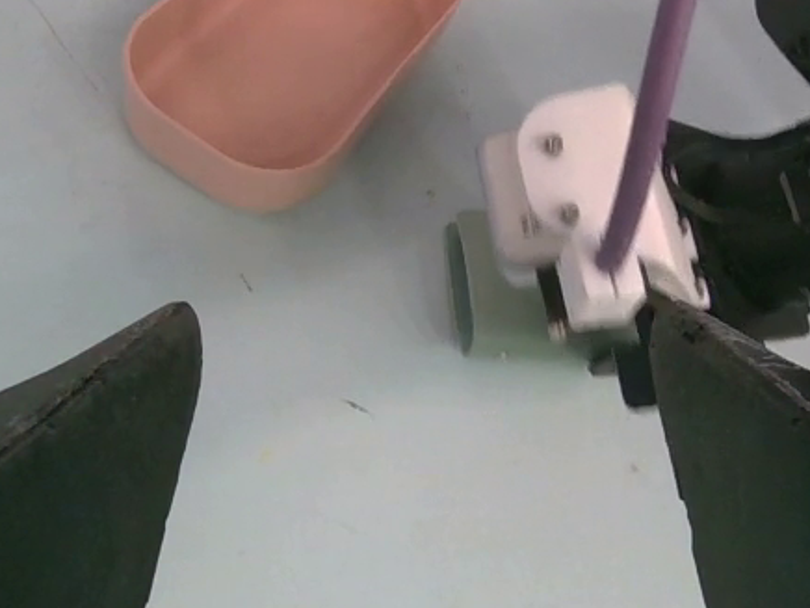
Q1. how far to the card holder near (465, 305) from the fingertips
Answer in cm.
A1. 22.3 cm

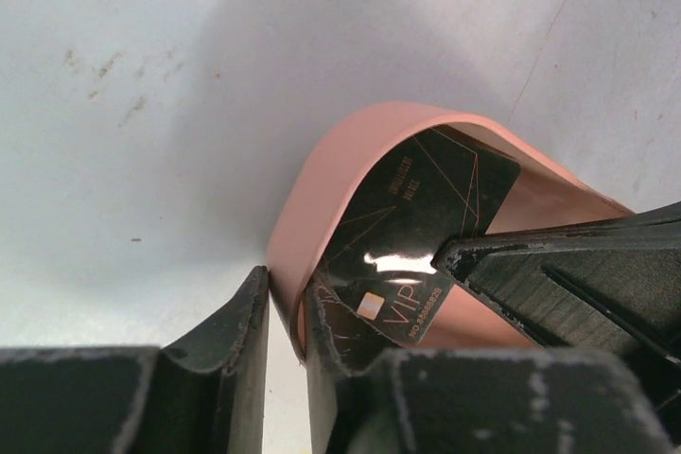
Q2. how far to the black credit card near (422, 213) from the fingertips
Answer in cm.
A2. 5.9 cm

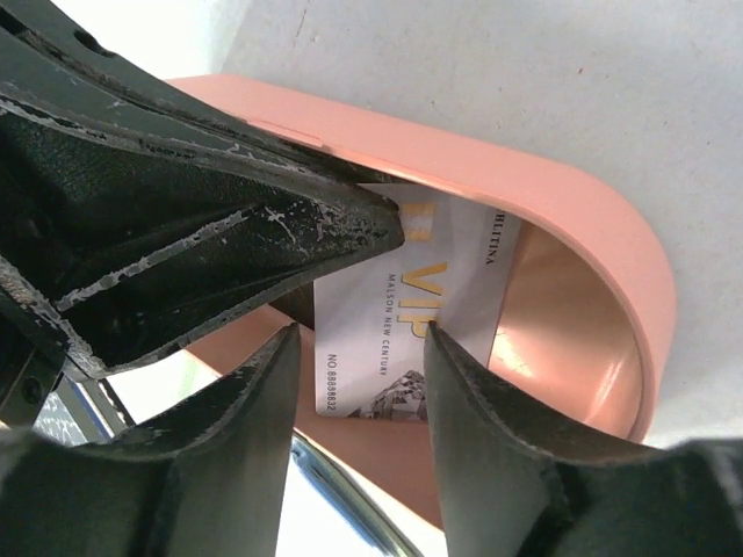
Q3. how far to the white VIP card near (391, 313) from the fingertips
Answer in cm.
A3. 1.1 cm

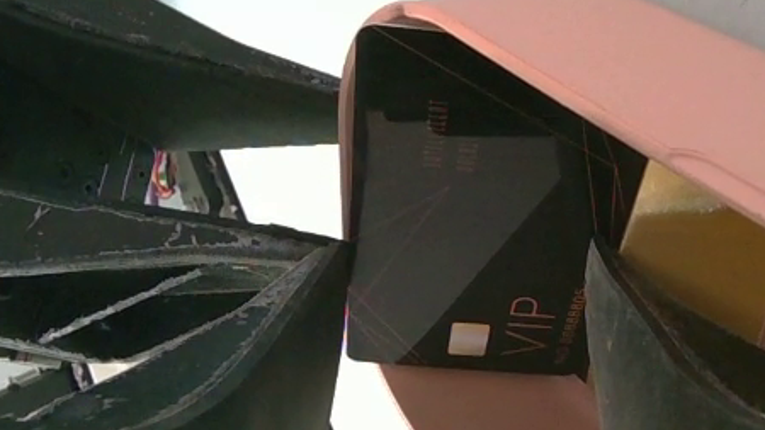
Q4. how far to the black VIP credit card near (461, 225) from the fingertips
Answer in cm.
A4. 0.8 cm

